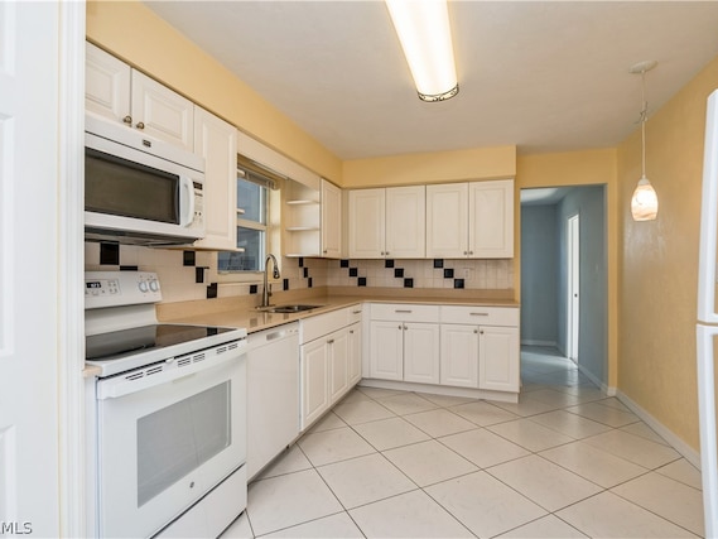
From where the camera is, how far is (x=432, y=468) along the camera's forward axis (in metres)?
2.19

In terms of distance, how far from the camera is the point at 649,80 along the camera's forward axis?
2.33 m

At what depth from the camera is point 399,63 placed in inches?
82.5

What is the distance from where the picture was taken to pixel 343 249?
4000 mm

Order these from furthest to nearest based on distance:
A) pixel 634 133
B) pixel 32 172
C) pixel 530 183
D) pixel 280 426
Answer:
pixel 530 183 → pixel 634 133 → pixel 280 426 → pixel 32 172

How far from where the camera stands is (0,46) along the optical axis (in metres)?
0.91

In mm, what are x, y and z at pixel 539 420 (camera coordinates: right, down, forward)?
(1426, 1203, 2937)

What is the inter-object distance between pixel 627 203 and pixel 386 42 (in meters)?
2.72

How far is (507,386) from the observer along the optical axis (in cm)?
329

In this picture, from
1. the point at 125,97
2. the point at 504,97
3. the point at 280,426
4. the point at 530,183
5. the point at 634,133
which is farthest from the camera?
the point at 530,183

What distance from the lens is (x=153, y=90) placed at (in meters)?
1.65

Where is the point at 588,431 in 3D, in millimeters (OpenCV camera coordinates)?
(1702, 1202, 2766)

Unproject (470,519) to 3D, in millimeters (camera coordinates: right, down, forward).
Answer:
(526, 1192, 1753)

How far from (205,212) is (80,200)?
78cm

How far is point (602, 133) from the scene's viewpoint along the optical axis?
10.6 ft

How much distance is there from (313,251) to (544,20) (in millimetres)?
2360

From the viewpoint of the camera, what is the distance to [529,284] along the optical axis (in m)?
6.08

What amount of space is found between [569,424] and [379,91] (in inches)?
112

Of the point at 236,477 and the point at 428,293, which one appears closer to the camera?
the point at 236,477

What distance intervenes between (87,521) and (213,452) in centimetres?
51

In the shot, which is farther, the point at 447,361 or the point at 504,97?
the point at 447,361

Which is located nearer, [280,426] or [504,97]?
[280,426]

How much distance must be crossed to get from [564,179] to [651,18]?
6.83ft
